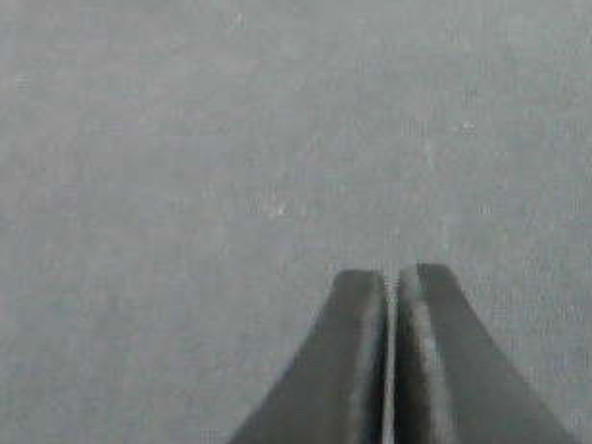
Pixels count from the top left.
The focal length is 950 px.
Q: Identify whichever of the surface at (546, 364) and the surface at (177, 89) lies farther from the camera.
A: the surface at (177, 89)
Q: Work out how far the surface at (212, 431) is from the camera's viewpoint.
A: about 384 mm
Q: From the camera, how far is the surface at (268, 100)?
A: about 487 mm
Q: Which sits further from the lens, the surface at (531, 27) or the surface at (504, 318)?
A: the surface at (531, 27)
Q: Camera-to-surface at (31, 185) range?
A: about 474 mm
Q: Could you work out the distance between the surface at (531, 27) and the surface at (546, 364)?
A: about 197 mm
